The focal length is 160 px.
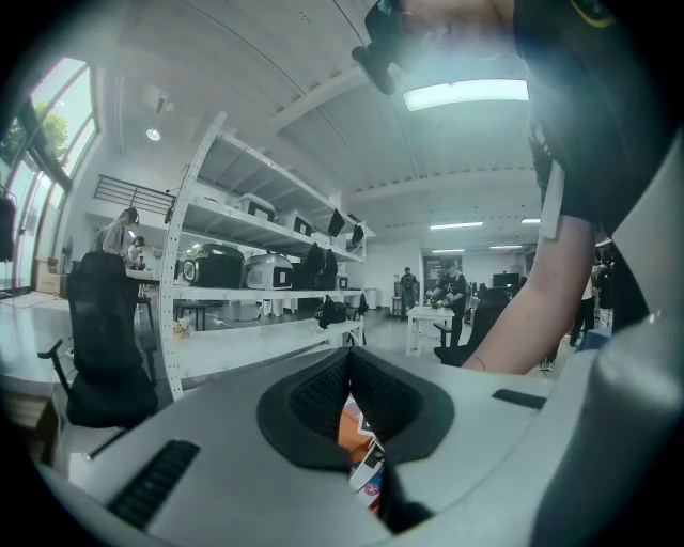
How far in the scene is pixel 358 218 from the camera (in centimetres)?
413.0

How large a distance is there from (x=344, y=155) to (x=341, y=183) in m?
0.693

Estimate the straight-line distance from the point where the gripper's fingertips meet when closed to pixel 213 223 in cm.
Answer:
116.9

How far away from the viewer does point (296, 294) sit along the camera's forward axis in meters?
1.125

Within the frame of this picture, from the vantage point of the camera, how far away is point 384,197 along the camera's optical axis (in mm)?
2868

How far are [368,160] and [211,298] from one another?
8.322 feet

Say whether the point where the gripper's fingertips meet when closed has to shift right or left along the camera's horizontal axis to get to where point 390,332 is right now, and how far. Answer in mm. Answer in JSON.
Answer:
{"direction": "right", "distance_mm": 1056}

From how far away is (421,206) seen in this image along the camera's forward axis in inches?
132.08

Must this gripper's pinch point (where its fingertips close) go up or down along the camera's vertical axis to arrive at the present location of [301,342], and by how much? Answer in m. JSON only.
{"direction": "down", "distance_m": 0.505}

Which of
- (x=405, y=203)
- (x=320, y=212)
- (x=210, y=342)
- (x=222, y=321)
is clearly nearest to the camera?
(x=210, y=342)

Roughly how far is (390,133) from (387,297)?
15.043 feet

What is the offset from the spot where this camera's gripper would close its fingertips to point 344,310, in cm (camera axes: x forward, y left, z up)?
(196.8, 0.0, -47.6)

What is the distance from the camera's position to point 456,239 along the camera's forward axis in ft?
16.671

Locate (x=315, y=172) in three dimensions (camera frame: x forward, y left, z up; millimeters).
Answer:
(2145, 415, 1437)

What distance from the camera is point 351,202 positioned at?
3.129m

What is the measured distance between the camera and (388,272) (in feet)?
17.628

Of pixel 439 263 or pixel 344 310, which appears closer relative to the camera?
pixel 344 310

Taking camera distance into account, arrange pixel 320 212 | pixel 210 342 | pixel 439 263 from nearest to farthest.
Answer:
1. pixel 210 342
2. pixel 320 212
3. pixel 439 263

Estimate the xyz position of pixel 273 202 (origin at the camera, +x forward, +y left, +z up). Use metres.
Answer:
(1.456, 0.702, 0.672)

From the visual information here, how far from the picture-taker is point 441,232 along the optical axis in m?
4.755

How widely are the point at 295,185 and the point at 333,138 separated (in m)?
1.211

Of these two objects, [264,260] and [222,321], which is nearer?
[264,260]

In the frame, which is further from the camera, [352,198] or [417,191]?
[352,198]

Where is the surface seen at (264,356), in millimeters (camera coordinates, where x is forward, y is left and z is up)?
(868, 490, -533)

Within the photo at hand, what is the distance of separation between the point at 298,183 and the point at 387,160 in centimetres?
168.7

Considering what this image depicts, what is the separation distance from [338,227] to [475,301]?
5.521m

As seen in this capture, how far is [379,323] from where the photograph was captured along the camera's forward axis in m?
4.295
